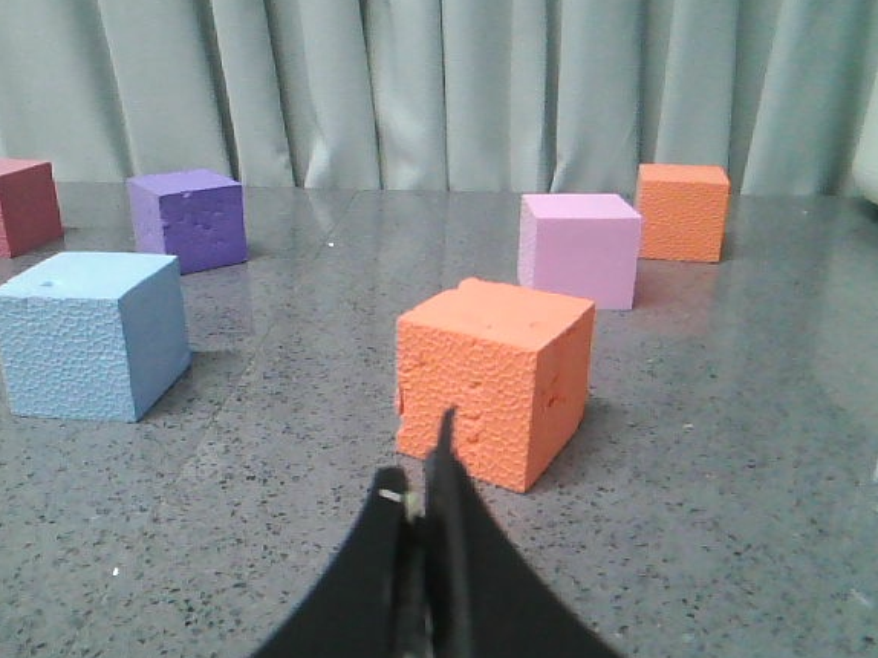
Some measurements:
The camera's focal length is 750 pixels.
How far do the fingertips need to slide left or right to match up with the orange cube at 496,352?
A: 2.8 centimetres to the right B: 2.8 centimetres to the left
A: 2.8 centimetres to the right
please estimate depth for the orange cube at 496,352
A: 27.4 centimetres B: 16.8 centimetres
A: 27.4 centimetres
